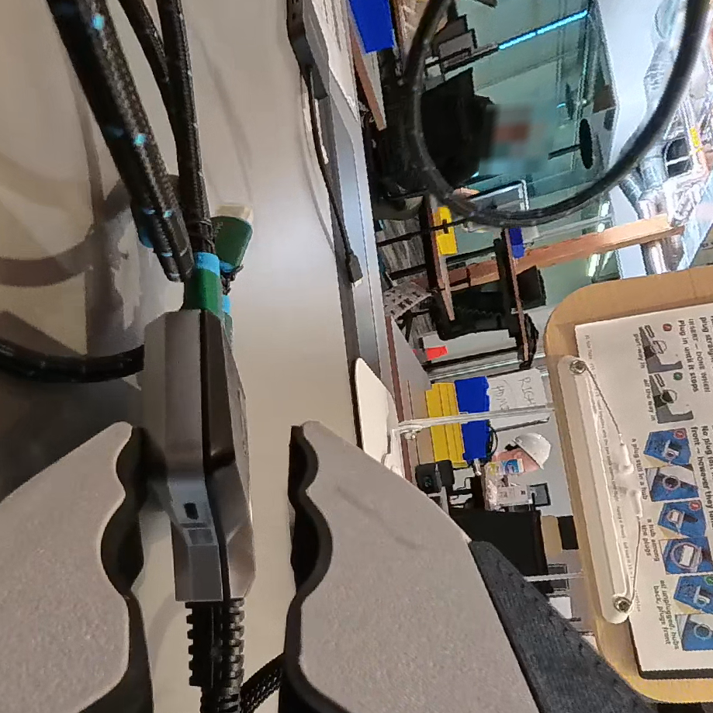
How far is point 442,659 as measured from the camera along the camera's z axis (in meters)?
0.07

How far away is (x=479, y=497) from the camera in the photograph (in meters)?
3.92

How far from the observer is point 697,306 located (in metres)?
0.59

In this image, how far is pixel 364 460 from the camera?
0.11 meters

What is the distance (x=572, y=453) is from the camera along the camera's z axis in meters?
0.56

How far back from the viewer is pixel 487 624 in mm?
80

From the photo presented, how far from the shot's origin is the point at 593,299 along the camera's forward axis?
602 mm

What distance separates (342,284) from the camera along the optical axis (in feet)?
1.73

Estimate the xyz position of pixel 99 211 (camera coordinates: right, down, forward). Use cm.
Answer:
(-8.3, -4.3, 19.5)

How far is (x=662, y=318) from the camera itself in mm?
589

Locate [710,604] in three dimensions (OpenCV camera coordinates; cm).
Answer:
(25.8, 19.7, 51.2)
